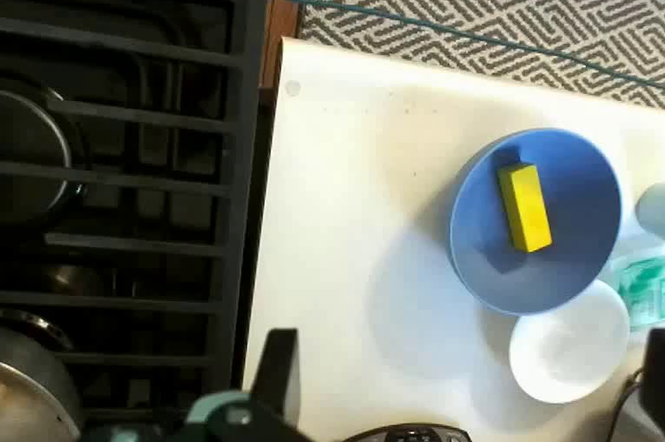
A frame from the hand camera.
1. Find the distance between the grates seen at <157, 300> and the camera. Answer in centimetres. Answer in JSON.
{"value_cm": 53}
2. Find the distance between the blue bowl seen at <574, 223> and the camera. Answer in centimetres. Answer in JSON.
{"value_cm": 57}
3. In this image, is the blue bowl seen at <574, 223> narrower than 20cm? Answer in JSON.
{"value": true}
